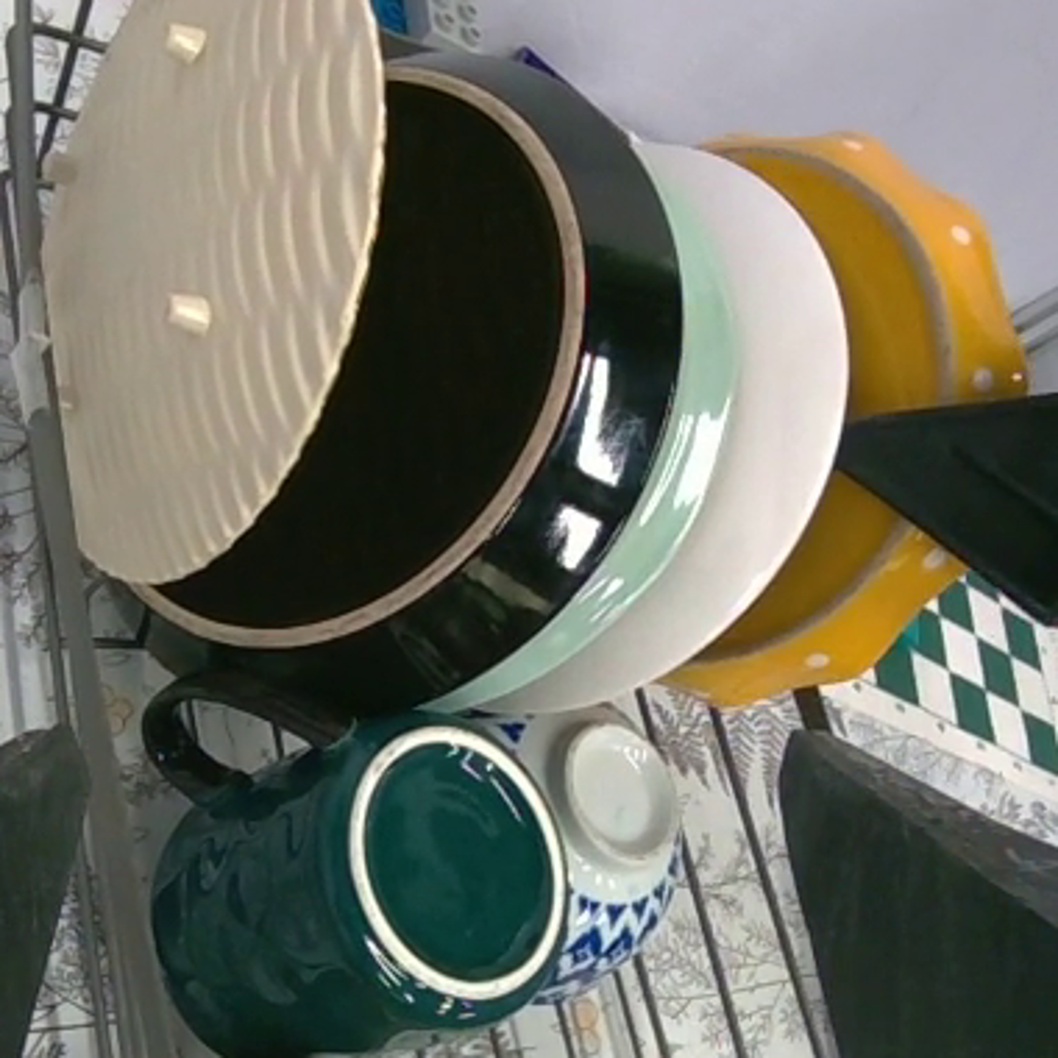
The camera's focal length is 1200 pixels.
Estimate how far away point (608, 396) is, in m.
0.292
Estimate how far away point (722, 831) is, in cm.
53.3
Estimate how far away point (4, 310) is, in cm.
41.4
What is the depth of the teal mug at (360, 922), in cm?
30.1
